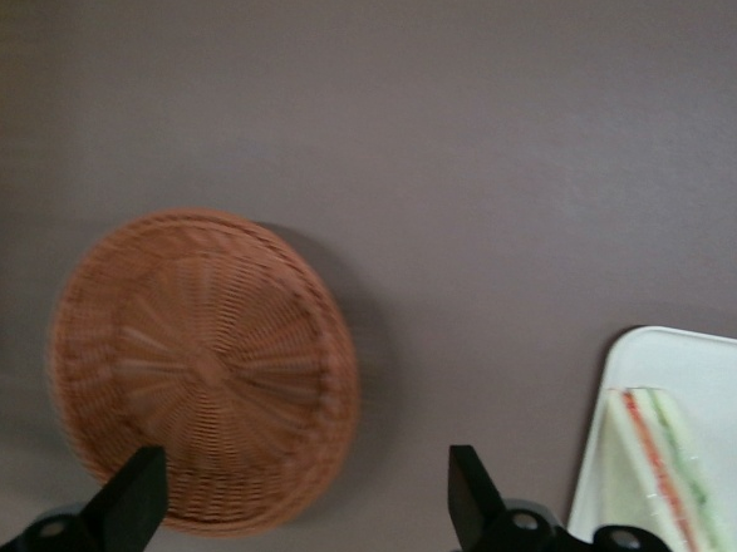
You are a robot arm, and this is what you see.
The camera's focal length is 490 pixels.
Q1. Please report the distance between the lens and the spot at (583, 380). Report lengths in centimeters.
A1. ~40.9 centimeters.

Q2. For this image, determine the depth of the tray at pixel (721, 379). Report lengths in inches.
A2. ~15.2 inches.

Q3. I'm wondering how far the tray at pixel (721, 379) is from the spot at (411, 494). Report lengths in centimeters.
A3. ~27.5 centimeters.

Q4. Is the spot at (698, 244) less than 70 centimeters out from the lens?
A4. Yep.

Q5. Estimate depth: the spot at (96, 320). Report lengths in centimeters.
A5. ~45.7 centimeters.

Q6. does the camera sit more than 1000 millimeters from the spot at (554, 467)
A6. Nope.

